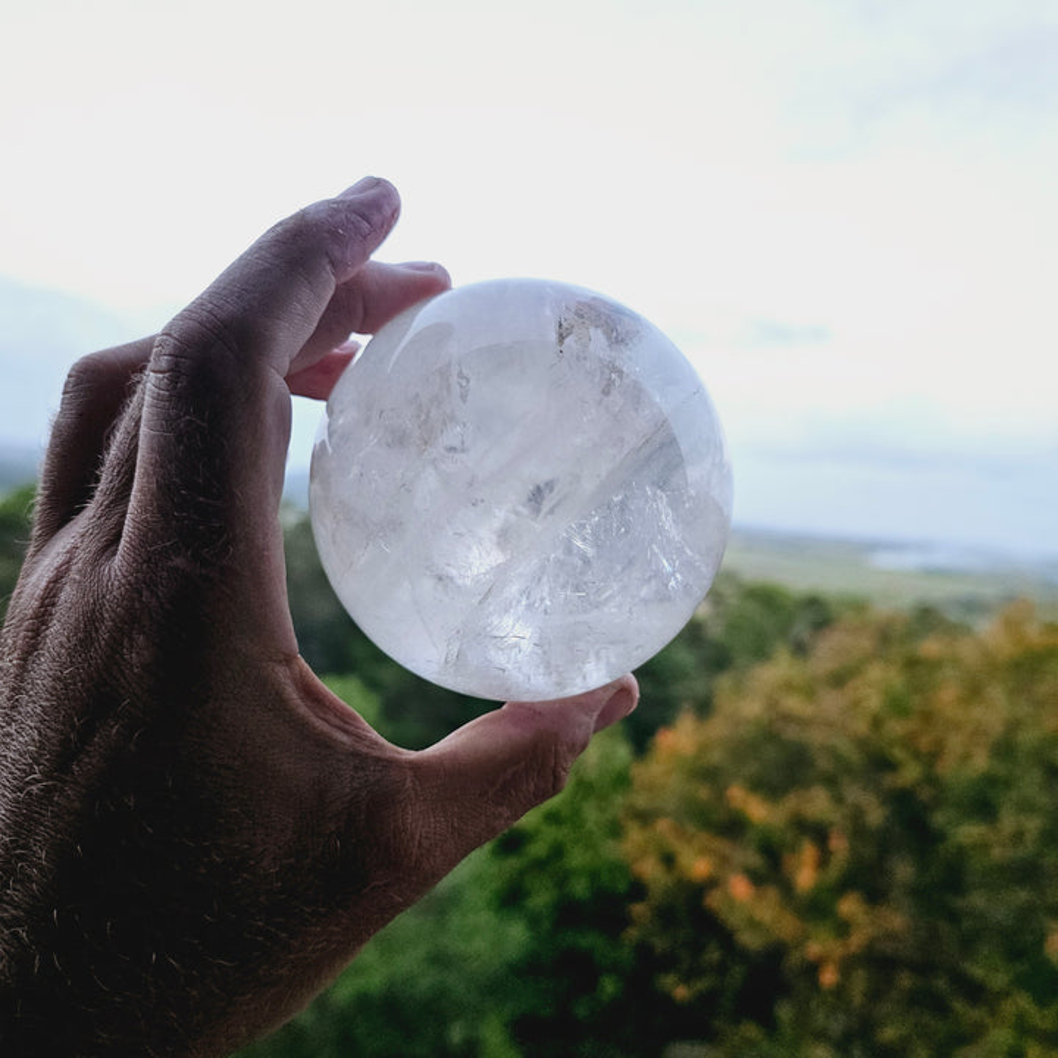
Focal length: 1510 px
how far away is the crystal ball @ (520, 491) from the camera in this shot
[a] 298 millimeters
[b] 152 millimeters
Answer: a
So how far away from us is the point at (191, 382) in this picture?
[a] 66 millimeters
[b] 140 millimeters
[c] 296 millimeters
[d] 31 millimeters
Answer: c
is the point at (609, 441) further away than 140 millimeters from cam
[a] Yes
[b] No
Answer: a
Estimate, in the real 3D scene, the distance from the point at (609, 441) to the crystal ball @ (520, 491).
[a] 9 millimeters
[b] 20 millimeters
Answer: b
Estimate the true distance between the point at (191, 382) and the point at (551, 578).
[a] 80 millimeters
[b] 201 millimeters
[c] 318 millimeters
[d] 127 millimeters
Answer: a
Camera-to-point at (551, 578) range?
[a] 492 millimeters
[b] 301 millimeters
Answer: b
